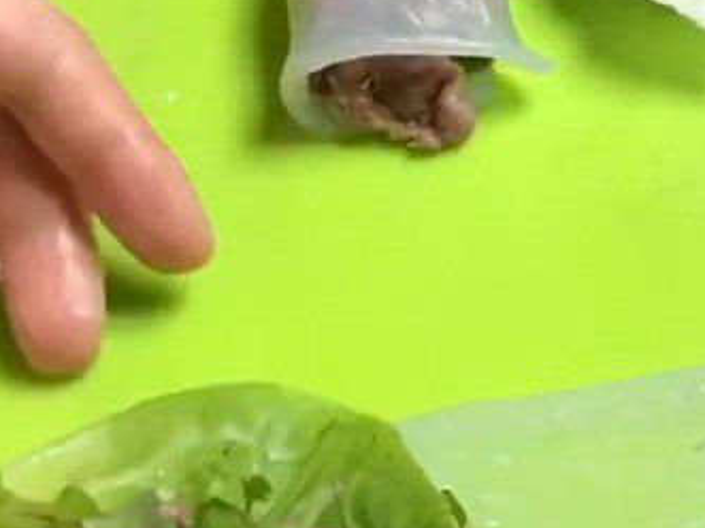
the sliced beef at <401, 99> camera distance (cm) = 57.8
